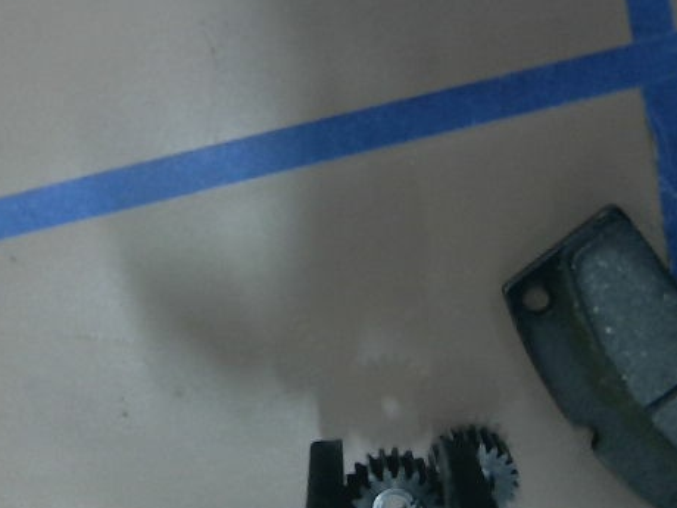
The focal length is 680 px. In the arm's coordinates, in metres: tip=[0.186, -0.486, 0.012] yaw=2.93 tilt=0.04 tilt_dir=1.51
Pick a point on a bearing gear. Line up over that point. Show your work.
Bearing gear: pixel (395, 494)
Spot straight below the gripper: (391, 483)
Offset right in the picture ~ 0.000 m
Offset up in the picture ~ 0.002 m
Picture right, in the arm's axes = (cos(yaw), sin(yaw)) = (cos(2.93), sin(2.93)) = (-0.978, 0.210)
Picture up, in the arm's axes = (-sin(yaw), cos(yaw)) = (-0.210, -0.978)
Move = offset right * picture right + offset up * picture up = 0.000 * (-0.978, 0.210) + 0.002 * (-0.210, -0.978) = (0.000, -0.002) m
Goal = tip + move = (0.186, -0.486) + (0.000, -0.002) = (0.186, -0.488) m
Distance to move = sqrt(0.000**2 + (-0.002)**2) = 0.002 m
Lined up to begin with (within 0.02 m)? 0.002 < 0.02, so yes
